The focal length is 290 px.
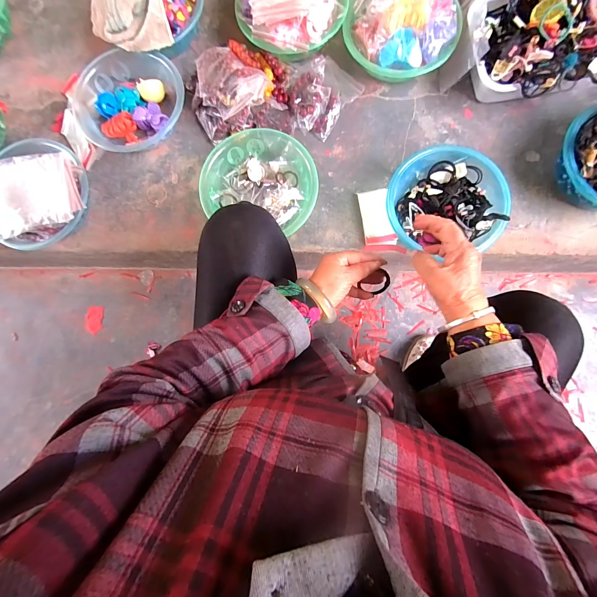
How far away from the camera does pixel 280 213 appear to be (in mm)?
633

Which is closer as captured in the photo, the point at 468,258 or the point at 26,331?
the point at 468,258

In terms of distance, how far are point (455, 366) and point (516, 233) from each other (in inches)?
17.59

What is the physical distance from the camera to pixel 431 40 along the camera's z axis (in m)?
0.575

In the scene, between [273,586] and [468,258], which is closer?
[273,586]

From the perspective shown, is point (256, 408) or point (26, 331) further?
point (26, 331)

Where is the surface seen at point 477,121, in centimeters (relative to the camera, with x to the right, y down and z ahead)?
(40.2, -39.6, 65.6)

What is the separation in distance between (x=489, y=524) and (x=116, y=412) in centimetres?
25.9

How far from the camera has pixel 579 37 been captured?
0.553 m

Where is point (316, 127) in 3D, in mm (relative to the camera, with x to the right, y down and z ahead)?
(41, -383, 656)

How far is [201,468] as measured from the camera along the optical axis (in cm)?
19.2

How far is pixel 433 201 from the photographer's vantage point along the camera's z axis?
0.594 meters

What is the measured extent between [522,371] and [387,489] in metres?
0.211

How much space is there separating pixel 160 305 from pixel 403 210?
2.288 ft

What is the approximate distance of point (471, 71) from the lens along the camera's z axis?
2.088 feet

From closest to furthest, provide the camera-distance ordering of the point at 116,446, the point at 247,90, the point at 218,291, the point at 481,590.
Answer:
1. the point at 481,590
2. the point at 116,446
3. the point at 218,291
4. the point at 247,90

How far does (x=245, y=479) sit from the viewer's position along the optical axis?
17.8 centimetres

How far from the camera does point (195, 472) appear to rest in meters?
0.189

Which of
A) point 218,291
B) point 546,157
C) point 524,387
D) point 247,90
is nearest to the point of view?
point 524,387

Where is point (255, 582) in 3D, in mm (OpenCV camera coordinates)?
(-18, 118, 121)

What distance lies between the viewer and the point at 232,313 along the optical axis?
0.361 meters

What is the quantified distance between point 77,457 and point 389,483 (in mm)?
203

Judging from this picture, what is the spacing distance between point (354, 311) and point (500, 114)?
1.829ft
